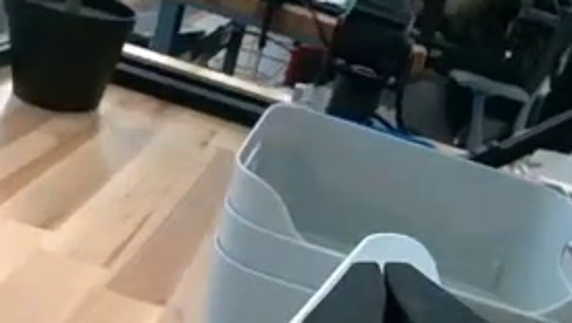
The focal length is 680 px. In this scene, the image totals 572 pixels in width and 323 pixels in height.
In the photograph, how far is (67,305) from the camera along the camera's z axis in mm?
394

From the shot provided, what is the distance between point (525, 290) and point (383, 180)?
4.50 inches

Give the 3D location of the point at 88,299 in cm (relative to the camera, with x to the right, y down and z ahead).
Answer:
(-11.6, 8.1, 40.3)

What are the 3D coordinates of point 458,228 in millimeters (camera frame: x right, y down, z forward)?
(114, 44, 436)

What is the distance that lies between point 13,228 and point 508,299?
1.075 ft

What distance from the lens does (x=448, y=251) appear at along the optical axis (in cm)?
44.2

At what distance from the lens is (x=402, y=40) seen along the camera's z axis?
721 millimetres

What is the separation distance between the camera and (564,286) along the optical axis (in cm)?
37.9

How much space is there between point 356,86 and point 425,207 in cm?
33.3

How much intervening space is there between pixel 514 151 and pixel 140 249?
0.456 meters

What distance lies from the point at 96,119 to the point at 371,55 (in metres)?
0.293

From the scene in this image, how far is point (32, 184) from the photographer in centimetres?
51.3

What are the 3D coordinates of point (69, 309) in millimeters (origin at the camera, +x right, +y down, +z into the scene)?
(-123, 84, 390)

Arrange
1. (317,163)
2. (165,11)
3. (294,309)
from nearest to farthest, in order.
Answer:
(294,309), (317,163), (165,11)

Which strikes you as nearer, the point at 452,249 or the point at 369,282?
the point at 369,282

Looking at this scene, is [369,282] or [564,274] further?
[564,274]

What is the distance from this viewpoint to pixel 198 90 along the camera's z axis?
783 millimetres

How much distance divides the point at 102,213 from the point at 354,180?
0.192 metres

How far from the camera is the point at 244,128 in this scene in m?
0.769

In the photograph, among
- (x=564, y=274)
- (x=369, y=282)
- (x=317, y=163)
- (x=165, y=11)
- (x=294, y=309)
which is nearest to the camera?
(x=369, y=282)

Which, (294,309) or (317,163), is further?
(317,163)

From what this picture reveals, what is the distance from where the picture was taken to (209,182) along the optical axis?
60.4 cm

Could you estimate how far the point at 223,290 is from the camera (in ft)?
1.089
